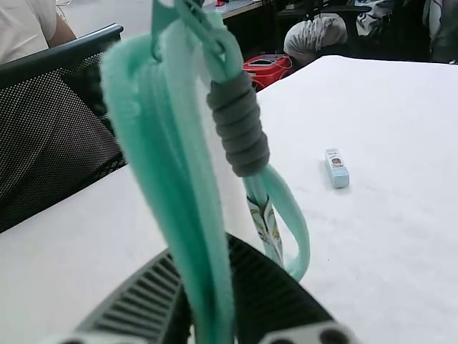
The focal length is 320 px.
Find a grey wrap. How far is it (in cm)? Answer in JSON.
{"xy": [231, 99], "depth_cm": 10.4}
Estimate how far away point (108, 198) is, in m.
0.414
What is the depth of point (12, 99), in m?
0.488
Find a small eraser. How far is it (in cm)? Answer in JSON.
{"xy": [339, 175], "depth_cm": 30.7}
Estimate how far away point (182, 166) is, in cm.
8.8
